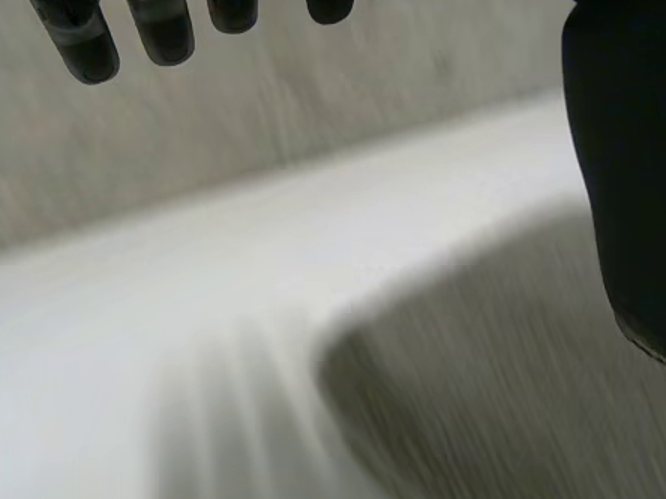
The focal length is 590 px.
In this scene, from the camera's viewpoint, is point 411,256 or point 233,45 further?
point 233,45

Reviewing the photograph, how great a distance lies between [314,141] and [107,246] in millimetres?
255

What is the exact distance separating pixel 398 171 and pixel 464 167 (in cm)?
7.1

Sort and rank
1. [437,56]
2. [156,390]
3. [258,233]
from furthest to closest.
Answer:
[437,56]
[258,233]
[156,390]

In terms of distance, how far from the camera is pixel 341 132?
2.275 feet

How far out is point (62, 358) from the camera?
43.7cm

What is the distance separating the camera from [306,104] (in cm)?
67.1

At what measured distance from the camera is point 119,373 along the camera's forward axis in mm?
404

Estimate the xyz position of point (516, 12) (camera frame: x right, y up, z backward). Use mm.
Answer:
(224, 289, -705)

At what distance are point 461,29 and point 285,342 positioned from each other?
1.581ft

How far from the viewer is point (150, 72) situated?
24.19 inches

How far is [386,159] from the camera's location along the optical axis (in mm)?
662

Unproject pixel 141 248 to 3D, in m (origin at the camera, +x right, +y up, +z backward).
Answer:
(-0.188, 0.002, -0.585)

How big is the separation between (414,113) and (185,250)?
1.079 ft

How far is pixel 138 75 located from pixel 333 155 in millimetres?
230

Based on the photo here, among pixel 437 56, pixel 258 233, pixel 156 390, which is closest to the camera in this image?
pixel 156 390

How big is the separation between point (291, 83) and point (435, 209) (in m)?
0.259

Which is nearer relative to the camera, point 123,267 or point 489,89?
point 123,267

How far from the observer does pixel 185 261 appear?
1.756 ft

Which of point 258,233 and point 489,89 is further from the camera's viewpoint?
point 489,89

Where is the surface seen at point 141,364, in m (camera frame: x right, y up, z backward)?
(-0.130, -0.079, -0.405)

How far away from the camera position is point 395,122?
0.708 metres

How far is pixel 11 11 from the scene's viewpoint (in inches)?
22.15
